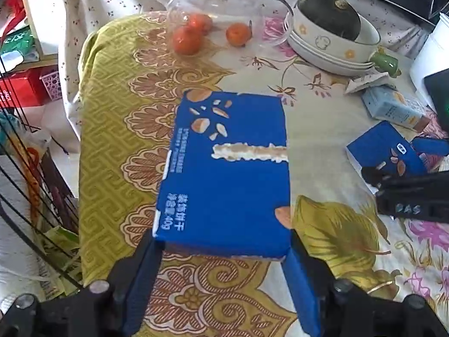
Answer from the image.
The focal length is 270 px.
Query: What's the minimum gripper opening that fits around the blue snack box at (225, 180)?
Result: about 56 mm
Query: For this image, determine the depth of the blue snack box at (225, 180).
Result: about 115 mm
